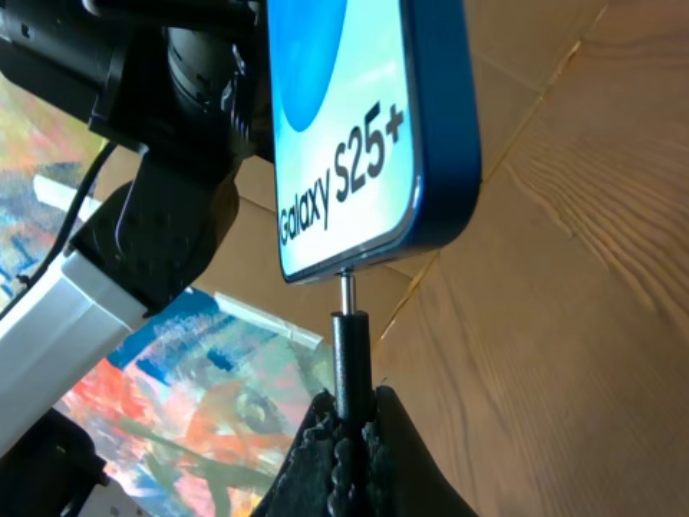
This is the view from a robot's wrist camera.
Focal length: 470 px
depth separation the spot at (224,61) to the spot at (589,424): 22 cm
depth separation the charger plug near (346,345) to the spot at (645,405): 26 cm
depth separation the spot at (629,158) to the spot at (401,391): 27 cm
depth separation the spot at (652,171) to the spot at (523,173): 24 cm
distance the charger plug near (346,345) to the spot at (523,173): 67 cm
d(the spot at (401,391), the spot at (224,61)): 67 cm
